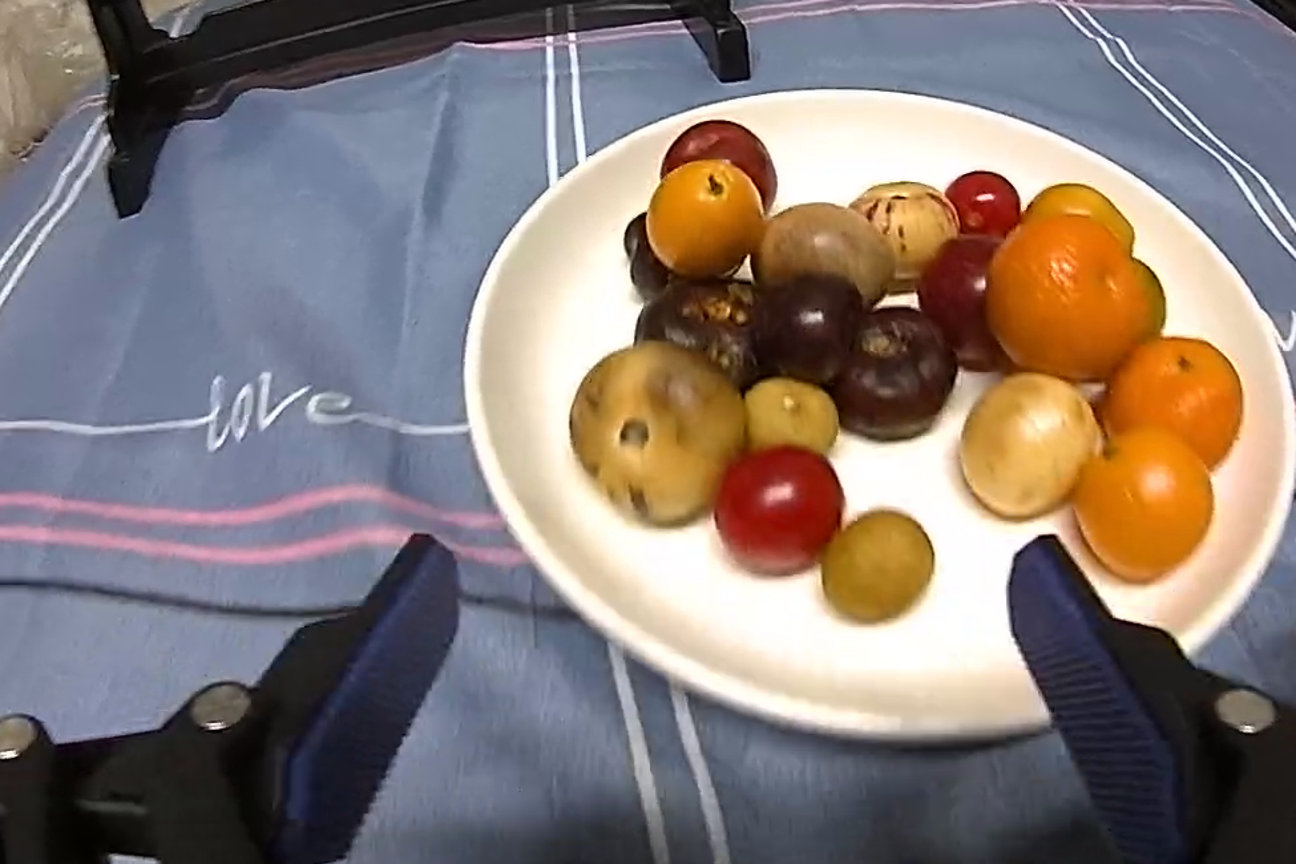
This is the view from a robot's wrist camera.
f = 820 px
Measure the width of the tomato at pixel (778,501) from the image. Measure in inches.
1.2 in.
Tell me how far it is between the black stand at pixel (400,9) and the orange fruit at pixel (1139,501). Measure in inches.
16.5 in.
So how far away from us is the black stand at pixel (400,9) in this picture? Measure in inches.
15.8 in.
